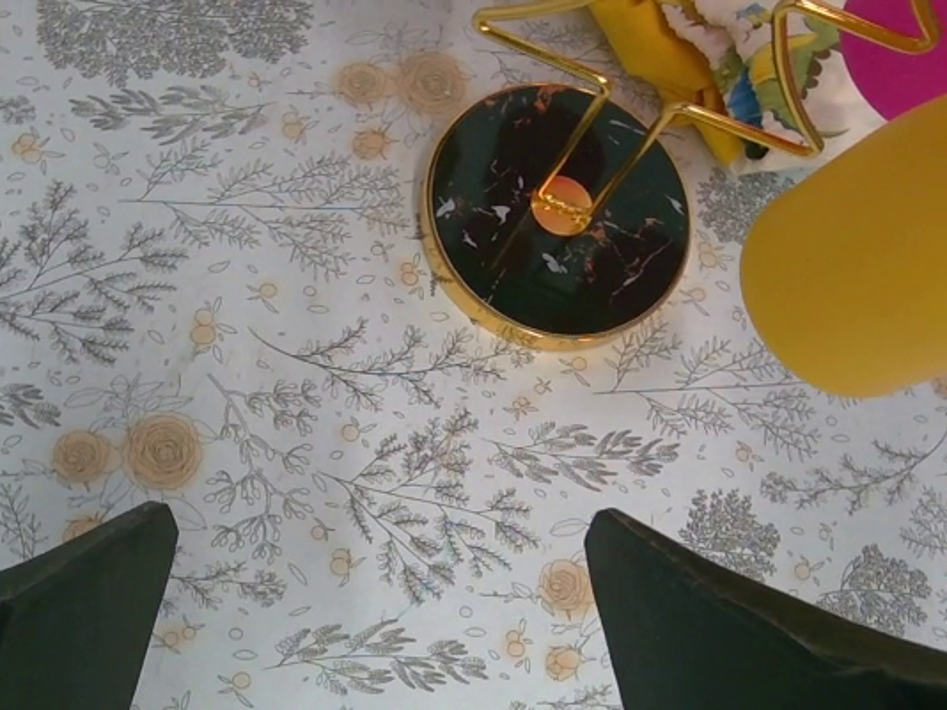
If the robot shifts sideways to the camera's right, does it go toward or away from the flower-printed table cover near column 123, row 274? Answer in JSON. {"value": "away from"}
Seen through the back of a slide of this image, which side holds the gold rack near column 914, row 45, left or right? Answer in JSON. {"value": "left"}
